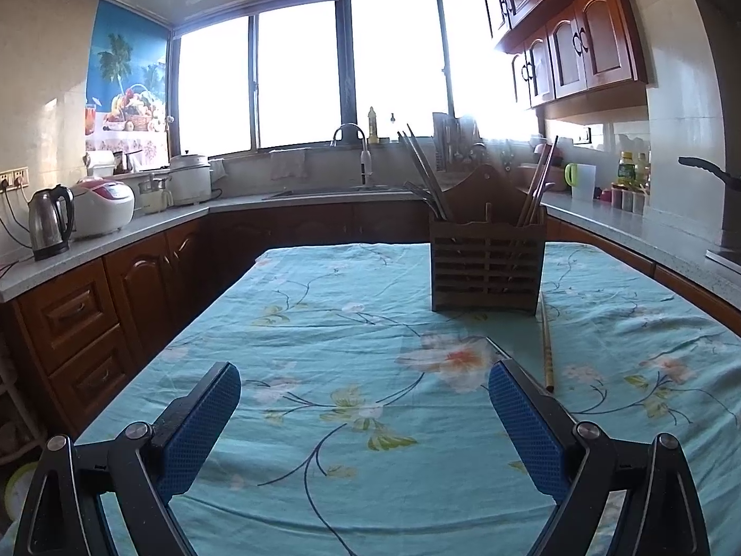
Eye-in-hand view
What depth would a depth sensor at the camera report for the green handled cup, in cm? 113.6 cm
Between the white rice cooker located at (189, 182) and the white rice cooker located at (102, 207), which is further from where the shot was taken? The white rice cooker located at (189, 182)
